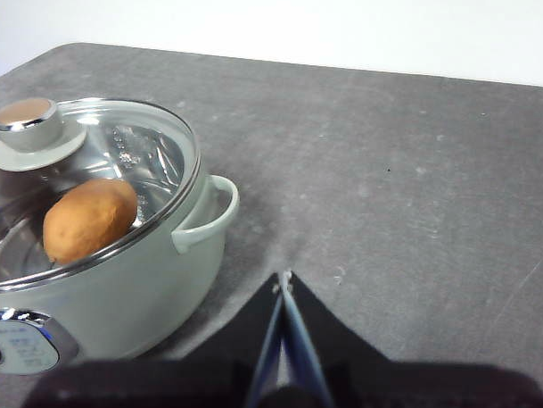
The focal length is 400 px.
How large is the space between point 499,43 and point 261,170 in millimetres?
445

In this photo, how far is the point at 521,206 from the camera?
0.45 m

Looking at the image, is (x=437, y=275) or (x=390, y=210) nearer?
(x=437, y=275)

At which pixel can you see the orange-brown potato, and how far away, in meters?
(89,218), 0.351 meters

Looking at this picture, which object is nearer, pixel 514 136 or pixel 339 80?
pixel 514 136

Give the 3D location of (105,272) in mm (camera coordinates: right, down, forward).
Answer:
(-110, 46, 272)

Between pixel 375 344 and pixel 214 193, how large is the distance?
0.630 feet

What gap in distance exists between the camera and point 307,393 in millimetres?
88

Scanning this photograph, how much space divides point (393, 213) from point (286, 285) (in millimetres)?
371

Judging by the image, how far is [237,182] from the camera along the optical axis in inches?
20.85

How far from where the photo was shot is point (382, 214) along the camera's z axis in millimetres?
463

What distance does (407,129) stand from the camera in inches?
23.11

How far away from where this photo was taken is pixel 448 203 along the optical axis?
46.7 centimetres

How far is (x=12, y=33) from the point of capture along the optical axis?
1.03m

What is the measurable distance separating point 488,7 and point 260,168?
0.44 meters

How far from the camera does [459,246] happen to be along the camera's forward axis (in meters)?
0.42

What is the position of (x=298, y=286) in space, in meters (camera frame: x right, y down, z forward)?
(0.008, 0.024, 0.119)

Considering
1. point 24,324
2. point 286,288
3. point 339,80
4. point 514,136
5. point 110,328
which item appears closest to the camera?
point 286,288
